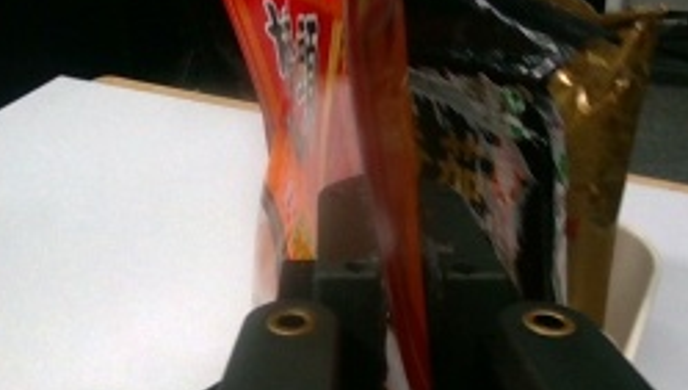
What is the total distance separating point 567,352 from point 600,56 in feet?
0.55

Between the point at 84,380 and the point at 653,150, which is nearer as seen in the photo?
the point at 84,380

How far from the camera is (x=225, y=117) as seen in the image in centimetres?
59.4

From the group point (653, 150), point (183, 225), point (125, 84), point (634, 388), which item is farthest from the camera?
point (653, 150)

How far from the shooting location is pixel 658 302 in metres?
0.34

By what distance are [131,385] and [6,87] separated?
4.111 feet

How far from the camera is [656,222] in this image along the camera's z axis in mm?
383

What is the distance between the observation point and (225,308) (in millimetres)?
380

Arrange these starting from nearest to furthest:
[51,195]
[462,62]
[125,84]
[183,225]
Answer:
[462,62], [183,225], [51,195], [125,84]

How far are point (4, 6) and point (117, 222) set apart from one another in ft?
3.63

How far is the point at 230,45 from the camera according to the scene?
1.71 m

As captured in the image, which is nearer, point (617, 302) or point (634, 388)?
point (634, 388)

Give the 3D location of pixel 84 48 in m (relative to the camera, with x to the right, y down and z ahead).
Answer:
(-0.665, -0.375, 1.515)

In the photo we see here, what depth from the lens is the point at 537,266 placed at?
0.17 metres

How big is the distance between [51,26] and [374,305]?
1.58m

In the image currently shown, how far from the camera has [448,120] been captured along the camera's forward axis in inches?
7.19

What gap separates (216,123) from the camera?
23.08 inches

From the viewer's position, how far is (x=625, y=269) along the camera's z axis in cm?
24.2

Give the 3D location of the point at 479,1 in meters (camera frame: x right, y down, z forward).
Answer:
(0.035, -0.051, 0.159)

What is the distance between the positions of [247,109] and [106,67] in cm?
114.6

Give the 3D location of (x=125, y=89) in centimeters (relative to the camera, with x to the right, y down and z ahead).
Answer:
(-25.3, -12.1, 68.8)

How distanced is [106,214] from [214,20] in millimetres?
1294

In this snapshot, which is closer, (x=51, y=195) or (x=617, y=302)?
(x=617, y=302)
